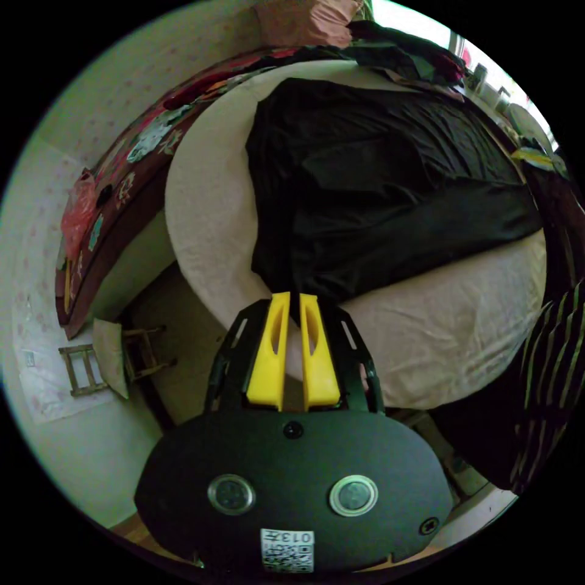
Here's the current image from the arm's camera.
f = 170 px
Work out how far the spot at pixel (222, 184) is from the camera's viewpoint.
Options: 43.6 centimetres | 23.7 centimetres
23.7 centimetres
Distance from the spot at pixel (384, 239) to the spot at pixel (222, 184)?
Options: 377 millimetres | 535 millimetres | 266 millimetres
266 millimetres
